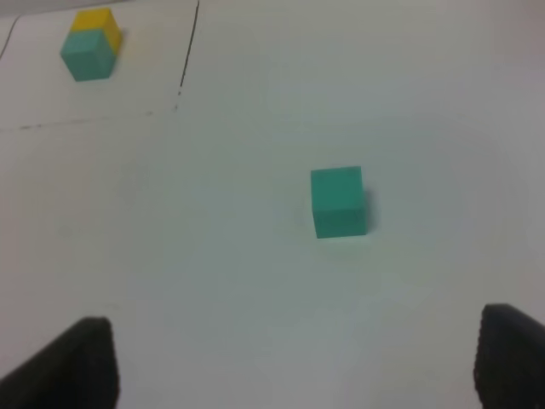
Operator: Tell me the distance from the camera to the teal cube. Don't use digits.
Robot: Thirty-nine centimetres
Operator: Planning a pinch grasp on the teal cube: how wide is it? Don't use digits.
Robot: Four centimetres
